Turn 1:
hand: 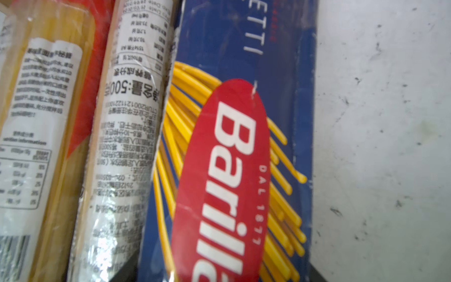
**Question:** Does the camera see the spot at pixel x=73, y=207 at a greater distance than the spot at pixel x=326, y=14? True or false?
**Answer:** False.

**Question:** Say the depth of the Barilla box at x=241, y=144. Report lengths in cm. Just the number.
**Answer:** 6.5

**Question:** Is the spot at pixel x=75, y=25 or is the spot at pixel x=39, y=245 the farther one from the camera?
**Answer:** spot at pixel x=75, y=25

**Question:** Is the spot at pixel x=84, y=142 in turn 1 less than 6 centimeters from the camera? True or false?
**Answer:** False.

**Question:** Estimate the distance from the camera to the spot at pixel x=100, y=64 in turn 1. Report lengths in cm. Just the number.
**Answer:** 11.0

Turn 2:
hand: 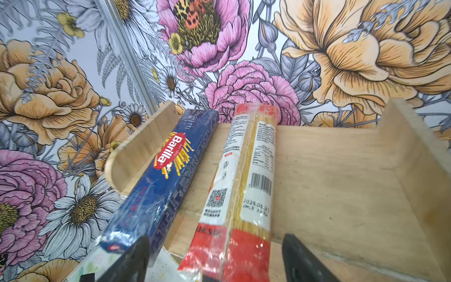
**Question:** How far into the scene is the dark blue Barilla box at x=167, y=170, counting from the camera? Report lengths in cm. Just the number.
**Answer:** 22.4

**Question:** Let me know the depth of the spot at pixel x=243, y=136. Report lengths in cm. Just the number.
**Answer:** 25.9

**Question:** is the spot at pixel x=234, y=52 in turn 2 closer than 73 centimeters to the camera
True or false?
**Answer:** True.

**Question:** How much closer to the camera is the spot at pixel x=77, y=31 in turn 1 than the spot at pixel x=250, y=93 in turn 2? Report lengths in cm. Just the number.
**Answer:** 42.6

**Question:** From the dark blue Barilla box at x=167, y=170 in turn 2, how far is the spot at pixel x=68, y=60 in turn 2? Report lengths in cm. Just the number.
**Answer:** 59.7

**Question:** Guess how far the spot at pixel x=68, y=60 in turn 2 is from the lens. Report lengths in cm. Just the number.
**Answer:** 52.6

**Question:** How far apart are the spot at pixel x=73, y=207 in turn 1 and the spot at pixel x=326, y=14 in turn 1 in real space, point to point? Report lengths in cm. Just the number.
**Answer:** 21.3

